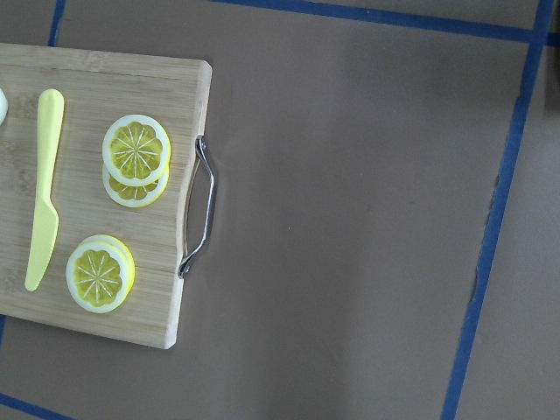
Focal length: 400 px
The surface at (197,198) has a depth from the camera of 14 in.
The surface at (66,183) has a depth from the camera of 14 in.
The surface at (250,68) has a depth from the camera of 13 in.
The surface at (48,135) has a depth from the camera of 14 in.
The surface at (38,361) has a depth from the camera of 15 in.
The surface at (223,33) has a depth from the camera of 13 in.
